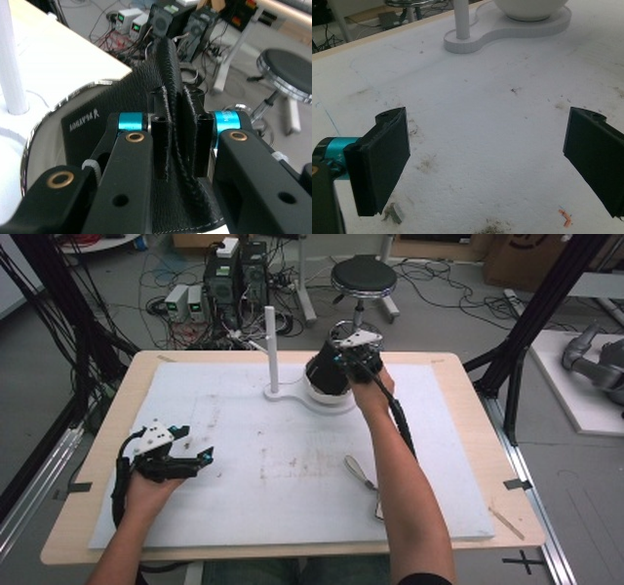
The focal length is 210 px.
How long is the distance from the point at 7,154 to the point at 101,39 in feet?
4.855

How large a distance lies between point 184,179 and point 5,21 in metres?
0.172

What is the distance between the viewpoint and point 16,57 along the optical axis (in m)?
0.183

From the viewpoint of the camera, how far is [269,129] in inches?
47.52

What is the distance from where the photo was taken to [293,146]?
4.407 feet

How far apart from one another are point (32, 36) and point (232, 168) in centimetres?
37.3

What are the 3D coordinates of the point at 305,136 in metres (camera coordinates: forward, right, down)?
(1.452, 1.036, 0.131)

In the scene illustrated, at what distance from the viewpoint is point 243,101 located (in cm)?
152.2

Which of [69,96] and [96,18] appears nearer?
[69,96]

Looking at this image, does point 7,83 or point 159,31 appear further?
point 159,31

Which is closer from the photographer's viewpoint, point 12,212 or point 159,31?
point 12,212

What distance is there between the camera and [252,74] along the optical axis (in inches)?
70.72

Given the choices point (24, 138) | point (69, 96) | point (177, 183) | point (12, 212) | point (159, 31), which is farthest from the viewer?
point (159, 31)

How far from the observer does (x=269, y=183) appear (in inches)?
2.14

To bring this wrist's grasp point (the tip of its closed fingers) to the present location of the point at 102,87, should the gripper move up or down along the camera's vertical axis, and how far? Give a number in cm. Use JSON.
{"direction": "up", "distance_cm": 2.9}

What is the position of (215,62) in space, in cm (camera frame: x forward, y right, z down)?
(175.2, 49.7, -45.7)

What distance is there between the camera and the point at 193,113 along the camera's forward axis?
9.3 centimetres

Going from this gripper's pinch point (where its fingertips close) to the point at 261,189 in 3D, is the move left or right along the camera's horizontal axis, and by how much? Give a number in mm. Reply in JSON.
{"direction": "right", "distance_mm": 17}

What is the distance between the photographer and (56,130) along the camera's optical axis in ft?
0.502

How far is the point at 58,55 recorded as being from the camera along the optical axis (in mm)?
321

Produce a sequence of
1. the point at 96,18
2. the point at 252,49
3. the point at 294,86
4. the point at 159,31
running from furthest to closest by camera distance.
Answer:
1. the point at 252,49
2. the point at 96,18
3. the point at 159,31
4. the point at 294,86

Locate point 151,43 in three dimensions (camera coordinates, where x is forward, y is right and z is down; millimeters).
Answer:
(1448, -30, -504)

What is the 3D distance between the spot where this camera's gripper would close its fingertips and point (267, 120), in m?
1.537

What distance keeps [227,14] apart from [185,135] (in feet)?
8.670

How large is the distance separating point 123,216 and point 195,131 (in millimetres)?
52

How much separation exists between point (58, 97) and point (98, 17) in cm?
169.5

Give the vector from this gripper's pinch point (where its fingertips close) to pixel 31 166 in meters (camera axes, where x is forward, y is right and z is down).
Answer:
(0.022, -0.089, 0.025)
